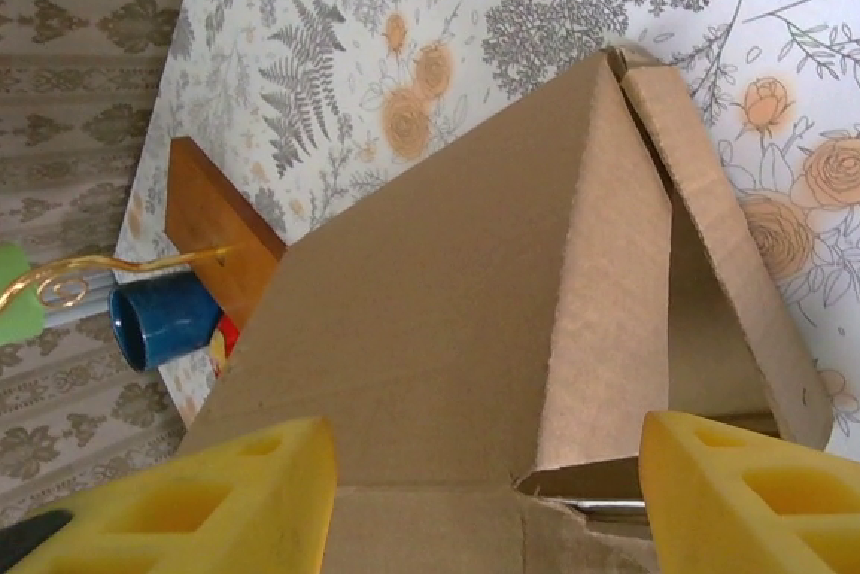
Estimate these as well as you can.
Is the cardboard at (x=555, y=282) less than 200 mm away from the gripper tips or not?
Yes.
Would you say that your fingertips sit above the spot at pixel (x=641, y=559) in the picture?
Yes.
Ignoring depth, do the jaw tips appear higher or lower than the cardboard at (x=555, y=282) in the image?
Lower.
